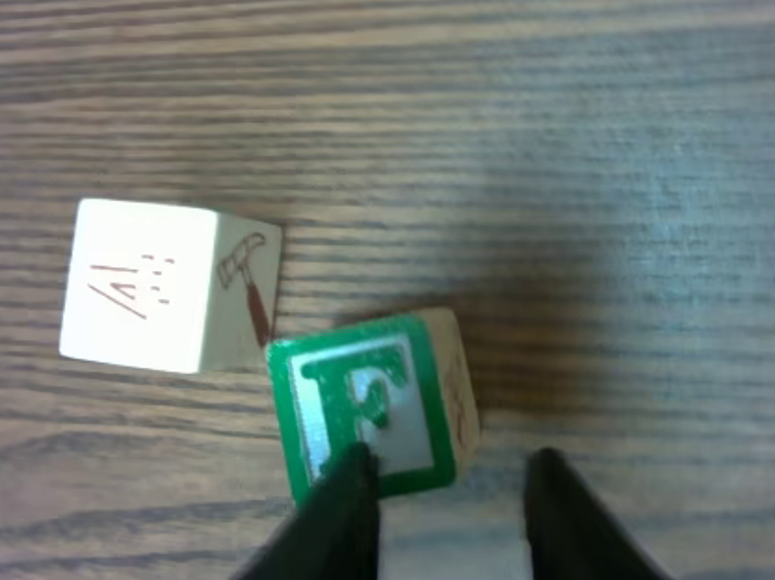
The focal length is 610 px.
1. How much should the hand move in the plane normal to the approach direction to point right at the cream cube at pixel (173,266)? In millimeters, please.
It's 54 mm left and 23 mm up.
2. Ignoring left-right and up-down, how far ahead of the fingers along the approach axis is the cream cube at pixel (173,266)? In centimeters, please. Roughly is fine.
Roughly 3 cm ahead of the tips.
